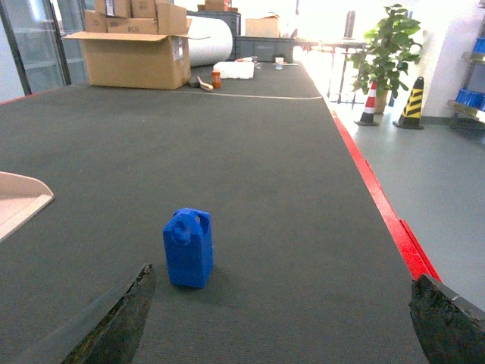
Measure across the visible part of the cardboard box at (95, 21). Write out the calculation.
True size: about 8.9 cm
Endpoints: (85, 21), (105, 21)
Size in the image = 105 - 85 = 20 px
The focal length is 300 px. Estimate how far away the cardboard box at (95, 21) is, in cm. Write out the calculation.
Depth = focal length * true size / size in the image = 300 * 8.9 / 20 = 133.5 cm
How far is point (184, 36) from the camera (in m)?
1.418
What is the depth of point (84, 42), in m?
1.422
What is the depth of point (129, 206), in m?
0.533
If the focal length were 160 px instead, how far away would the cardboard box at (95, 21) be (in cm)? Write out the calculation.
Depth = focal length * true size / size in the image = 160 * 8.9 / 20 = 71.2 cm
